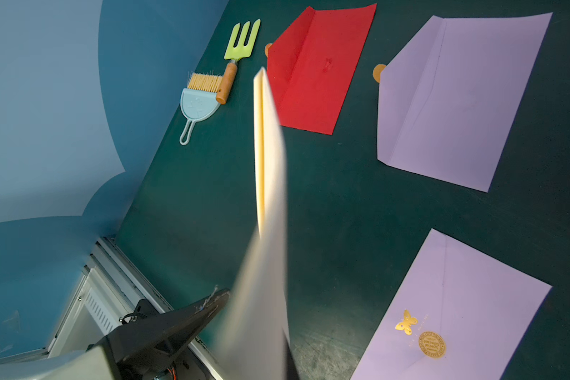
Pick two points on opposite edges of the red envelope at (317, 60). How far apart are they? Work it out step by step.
Real span ≈ 15.0 cm
Edges: (272, 45), (353, 73)
Span in pixels = √((353 − 272)² + (73 − 45)²) = 86 px
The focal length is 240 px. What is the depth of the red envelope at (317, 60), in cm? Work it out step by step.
Depth = focal length × real span / span in pixels = 240 × 15.0 / 86 = 41.9 cm
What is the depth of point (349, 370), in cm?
30.6
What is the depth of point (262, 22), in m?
0.515
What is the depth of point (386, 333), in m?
0.297
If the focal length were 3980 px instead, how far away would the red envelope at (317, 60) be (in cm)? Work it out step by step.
Depth = focal length × real span / span in pixels = 3980 × 15.0 / 86 = 694.2 cm
